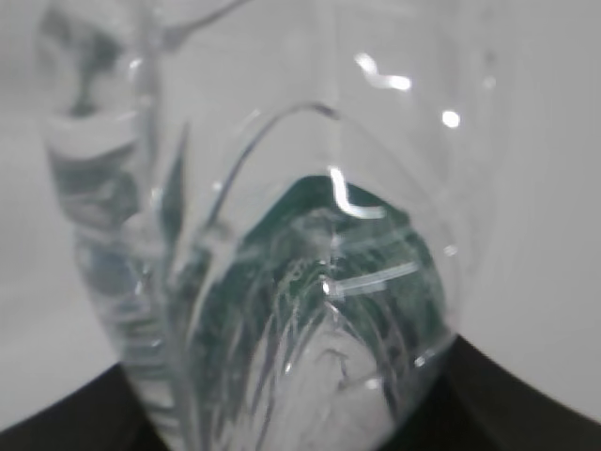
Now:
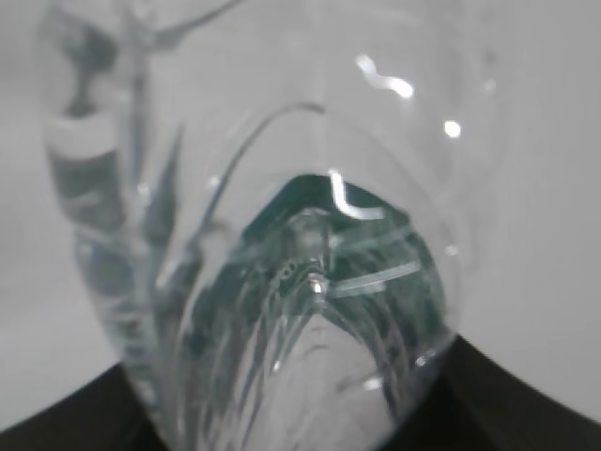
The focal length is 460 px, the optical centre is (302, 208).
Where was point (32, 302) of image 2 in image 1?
[52, 305]
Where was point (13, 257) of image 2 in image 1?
[33, 262]
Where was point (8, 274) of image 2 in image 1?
[29, 279]
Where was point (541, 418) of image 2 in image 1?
on the gripper
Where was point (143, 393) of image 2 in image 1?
on the gripper
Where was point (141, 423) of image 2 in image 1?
on the gripper
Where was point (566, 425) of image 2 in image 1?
on the gripper
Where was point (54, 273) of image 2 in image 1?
[73, 277]
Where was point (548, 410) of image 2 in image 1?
on the gripper
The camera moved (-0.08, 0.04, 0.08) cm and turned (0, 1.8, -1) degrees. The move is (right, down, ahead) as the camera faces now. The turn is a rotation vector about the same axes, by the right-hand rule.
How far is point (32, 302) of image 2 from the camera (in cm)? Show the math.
In image 1: (52, 305)
Lens distortion: small
Without the rotation = (52, 305) rotated by (0, -1.8, 1) degrees = (31, 302)
Shift in x = 31 - 32 = -1 px, too small to triangulate
Depth ≈ 22.5 cm
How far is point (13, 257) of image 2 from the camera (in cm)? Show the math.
In image 1: (33, 262)
Lens distortion: small
Without the rotation = (33, 262) rotated by (0, -1.8, 1) degrees = (12, 258)
Shift in x = 12 - 13 = -1 px, too small to triangulate
Depth ≈ 21.1 cm
